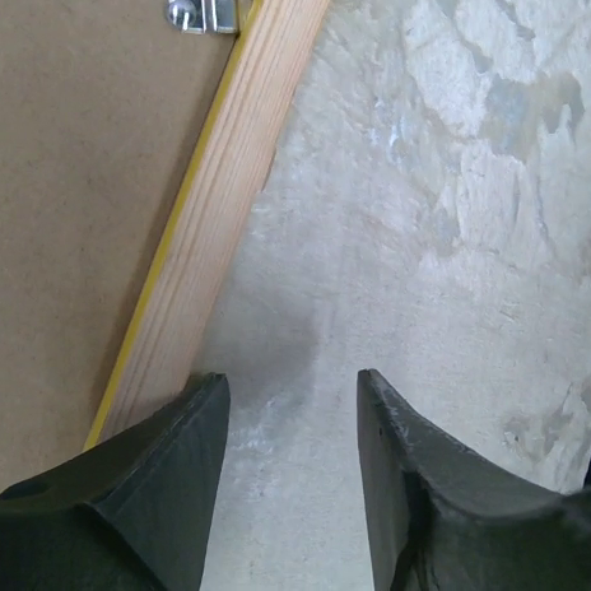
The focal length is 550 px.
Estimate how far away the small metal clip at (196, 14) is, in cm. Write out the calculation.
Real size ≈ 1.7 cm
Edges: (167, 14), (238, 14)
Size in pixels = 238 − 167 = 71 px
Distance from the camera = focal length × real size ÷ size in pixels = 550 × 1.7 ÷ 71 = 13.2 cm
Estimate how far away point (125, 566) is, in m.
0.07
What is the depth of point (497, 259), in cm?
19.0
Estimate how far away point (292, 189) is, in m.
0.15
